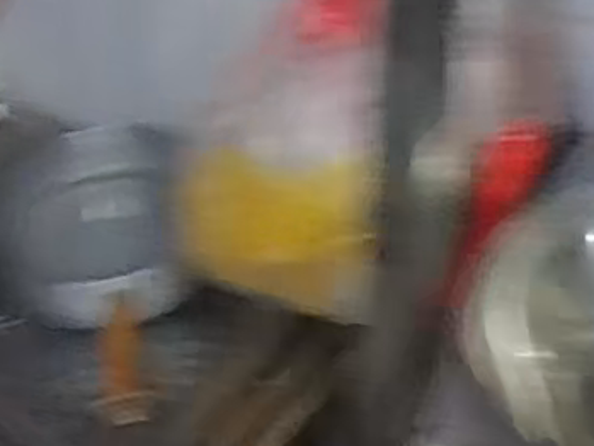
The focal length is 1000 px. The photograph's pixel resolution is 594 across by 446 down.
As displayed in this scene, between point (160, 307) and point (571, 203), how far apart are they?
471mm

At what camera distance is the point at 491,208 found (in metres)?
0.562

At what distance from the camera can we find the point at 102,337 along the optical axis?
83.7 centimetres

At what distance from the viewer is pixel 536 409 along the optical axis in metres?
0.440

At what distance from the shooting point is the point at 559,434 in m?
0.442

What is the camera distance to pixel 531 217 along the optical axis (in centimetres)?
46.7

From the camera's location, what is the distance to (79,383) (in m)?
0.829

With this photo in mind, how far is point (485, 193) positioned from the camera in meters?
0.556

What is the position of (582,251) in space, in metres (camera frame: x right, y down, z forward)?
(0.124, 0.012, 0.465)

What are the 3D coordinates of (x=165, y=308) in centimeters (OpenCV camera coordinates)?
(-11.5, 7.5, 86.7)

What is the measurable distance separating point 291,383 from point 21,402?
23.6cm

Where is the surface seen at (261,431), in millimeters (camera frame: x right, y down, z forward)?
(-32, 176, 858)

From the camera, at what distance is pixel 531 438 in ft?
1.440

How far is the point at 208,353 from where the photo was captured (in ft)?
2.846
